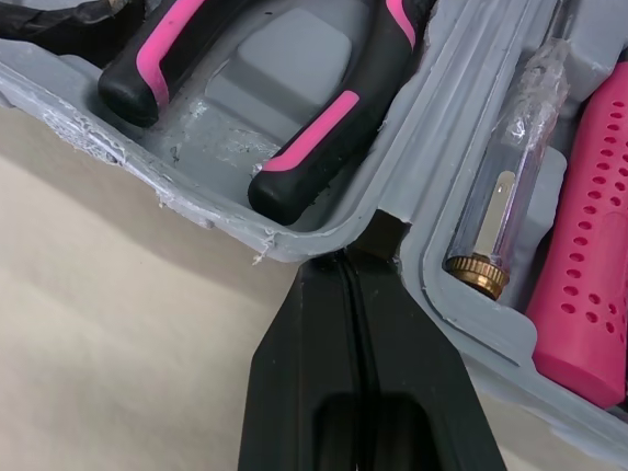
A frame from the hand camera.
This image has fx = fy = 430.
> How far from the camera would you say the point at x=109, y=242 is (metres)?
About 0.09 m from the camera.
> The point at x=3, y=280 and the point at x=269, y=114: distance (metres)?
approx 0.07 m
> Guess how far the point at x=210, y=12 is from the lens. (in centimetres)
About 9 cm from the camera.
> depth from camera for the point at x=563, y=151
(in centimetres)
Roughly 12 cm from the viewpoint.
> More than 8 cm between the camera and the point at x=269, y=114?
yes
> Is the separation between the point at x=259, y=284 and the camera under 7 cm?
no
